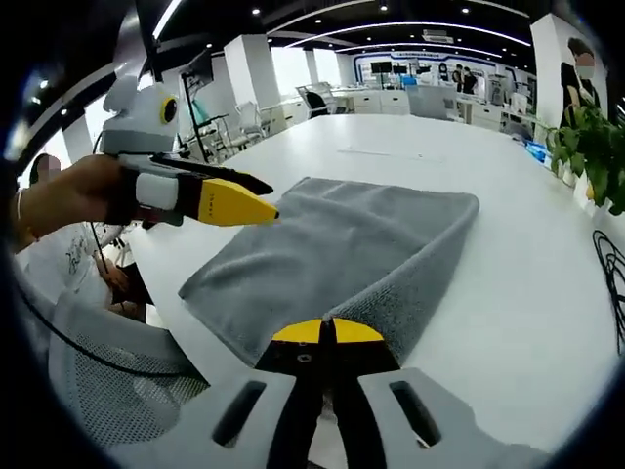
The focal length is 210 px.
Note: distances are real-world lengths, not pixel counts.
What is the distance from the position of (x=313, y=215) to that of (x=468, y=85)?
613.0 cm

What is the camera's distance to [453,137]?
1.926 ft

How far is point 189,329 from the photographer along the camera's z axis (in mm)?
202

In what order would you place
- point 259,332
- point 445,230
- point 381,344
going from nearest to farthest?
point 381,344
point 259,332
point 445,230

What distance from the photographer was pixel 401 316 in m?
0.173

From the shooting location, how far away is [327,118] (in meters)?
1.040

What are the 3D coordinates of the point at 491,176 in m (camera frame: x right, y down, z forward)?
(0.406, -0.126, 0.358)

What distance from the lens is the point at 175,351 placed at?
0.583 feet

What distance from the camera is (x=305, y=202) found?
14.38 inches

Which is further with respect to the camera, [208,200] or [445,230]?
[445,230]

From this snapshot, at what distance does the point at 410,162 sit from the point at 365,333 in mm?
460

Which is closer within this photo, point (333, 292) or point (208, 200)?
point (208, 200)

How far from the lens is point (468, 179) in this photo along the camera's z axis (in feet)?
1.179

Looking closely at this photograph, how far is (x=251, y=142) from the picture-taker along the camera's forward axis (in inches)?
118.72

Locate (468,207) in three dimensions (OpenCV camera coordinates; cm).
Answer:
(23.6, -3.5, 27.2)

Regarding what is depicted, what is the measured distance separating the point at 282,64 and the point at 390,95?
3712 millimetres

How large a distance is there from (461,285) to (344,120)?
965 mm
